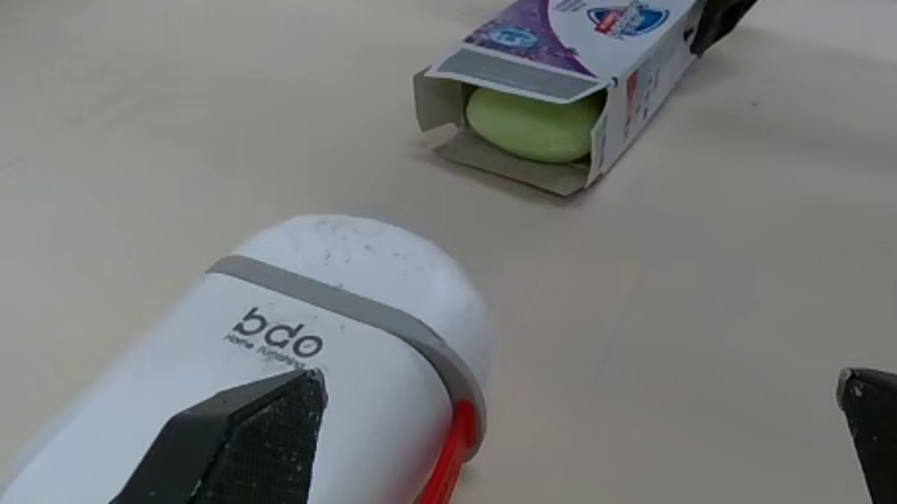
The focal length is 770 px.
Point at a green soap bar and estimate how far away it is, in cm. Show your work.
Location: (538, 129)
Edges: (470, 122), (591, 131)
Size in the image = sqrt((591 - 470)^2 + (131 - 122)^2) = 121 px
Physical size ≈ 4.2 cm
Depth = focal length * physical size / size in the image = 770 * 4.2 / 121 = 26.7 cm
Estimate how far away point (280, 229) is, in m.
0.175
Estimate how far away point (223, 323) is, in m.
0.153
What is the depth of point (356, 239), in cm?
17.3
